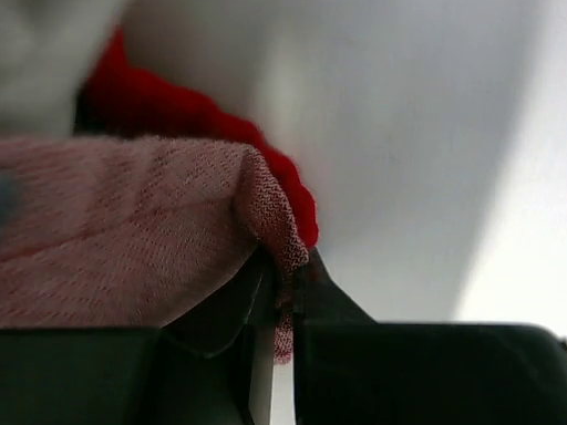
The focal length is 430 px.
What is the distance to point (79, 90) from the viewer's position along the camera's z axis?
5.00 inches

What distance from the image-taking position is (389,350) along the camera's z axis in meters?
0.03

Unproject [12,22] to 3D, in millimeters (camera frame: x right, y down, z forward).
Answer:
(-61, -43, 100)

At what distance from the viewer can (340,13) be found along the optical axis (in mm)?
108

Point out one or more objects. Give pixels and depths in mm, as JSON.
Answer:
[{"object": "pink weave", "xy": [112, 224], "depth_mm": 131}]

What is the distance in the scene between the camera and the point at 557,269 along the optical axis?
5.27 inches

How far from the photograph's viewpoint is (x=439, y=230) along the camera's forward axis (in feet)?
0.44

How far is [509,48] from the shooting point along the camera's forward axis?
0.10 m

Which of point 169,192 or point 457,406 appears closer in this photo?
point 457,406

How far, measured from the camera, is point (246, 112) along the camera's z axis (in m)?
0.13

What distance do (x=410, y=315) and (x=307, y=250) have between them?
0.05 metres

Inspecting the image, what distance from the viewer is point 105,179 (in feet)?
0.41

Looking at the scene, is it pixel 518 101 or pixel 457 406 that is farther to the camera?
pixel 518 101

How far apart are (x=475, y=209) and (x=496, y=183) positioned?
0.01m

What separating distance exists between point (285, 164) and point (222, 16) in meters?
0.04

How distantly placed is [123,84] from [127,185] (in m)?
0.03

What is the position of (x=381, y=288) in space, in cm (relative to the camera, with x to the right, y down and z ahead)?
(3.5, 2.7, 15.2)
